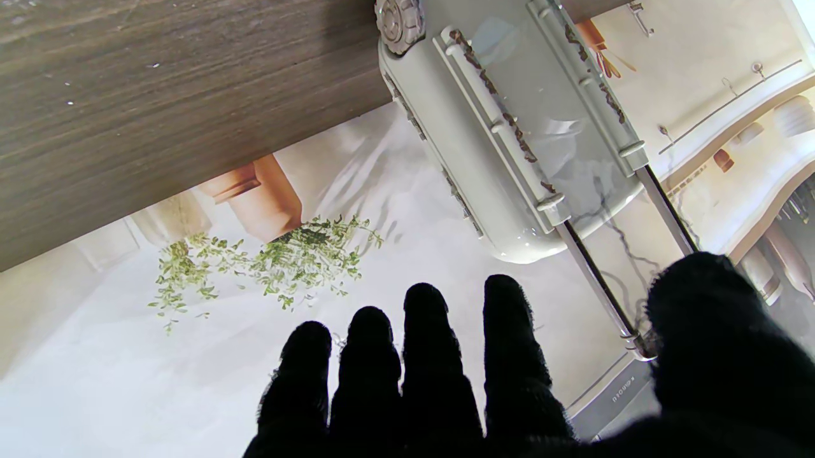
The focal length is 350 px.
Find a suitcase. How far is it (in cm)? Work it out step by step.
Location: (499, 88)
Edge pixels: (462, 210), (624, 114)
Size in pixels = sqrt((624 - 462)^2 + (210 - 114)^2) = 188 px
True size ≈ 17.4 cm
Distance = focal length * true size / size in pixels = 350 * 17.4 / 188 = 32.4 cm
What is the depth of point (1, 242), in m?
0.344
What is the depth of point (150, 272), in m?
0.433
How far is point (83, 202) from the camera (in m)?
0.360
